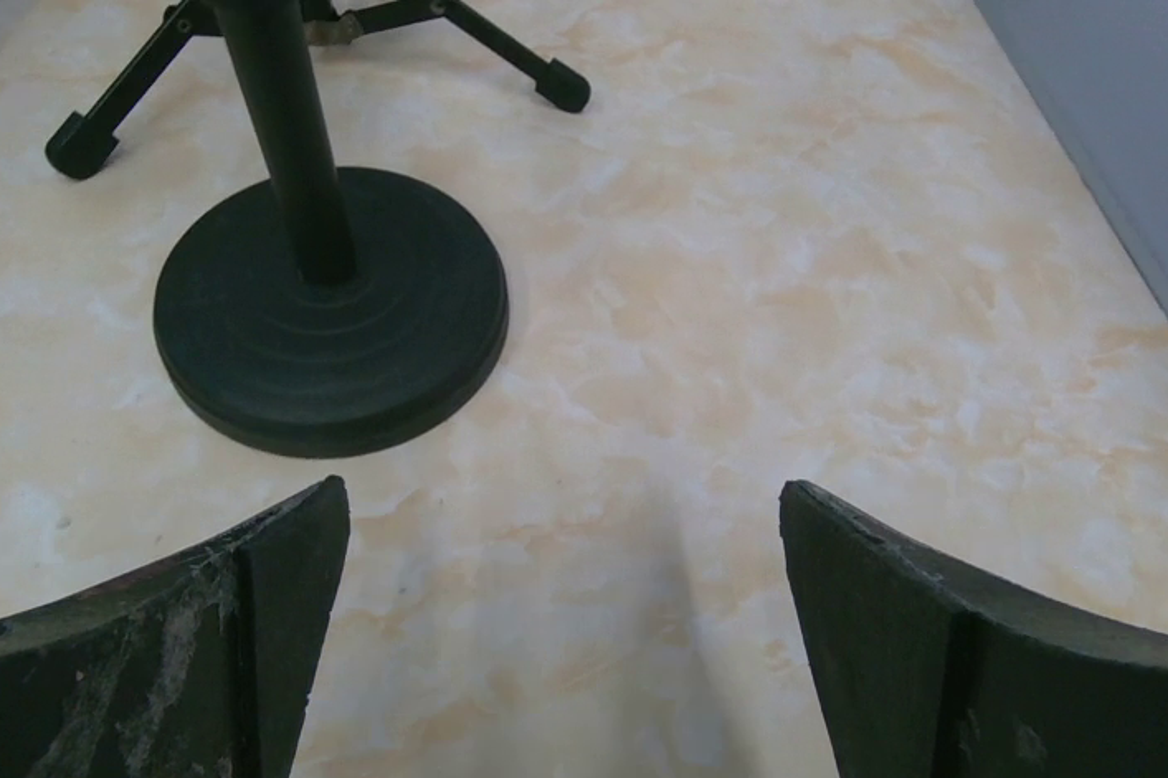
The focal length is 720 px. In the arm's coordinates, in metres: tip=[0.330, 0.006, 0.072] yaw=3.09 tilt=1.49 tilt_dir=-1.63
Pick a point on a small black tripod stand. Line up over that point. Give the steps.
Small black tripod stand: pixel (80, 147)
Where the gripper would land: (551, 599)
Offset right in the image ≈ -0.172 m
Offset up in the image ≈ 0.149 m
Image right, in the arm's axes = (cos(yaw), sin(yaw)) = (cos(3.09), sin(3.09)) = (-0.999, 0.052)
Image up, in the arm's axes = (-sin(yaw), cos(yaw)) = (-0.052, -0.999)
Move = offset right × image right + offset up × image up = -0.172 × (-0.999, 0.052) + 0.149 × (-0.052, -0.999) = (0.164, -0.158) m
New position = tip + move = (0.330, 0.006) + (0.164, -0.158) = (0.494, -0.152) m
Length of the move = √(0.164² + (-0.158)²) = 0.228 m
Already lined up (within 0.02 m)? 0.228 ≥ 0.02, so no
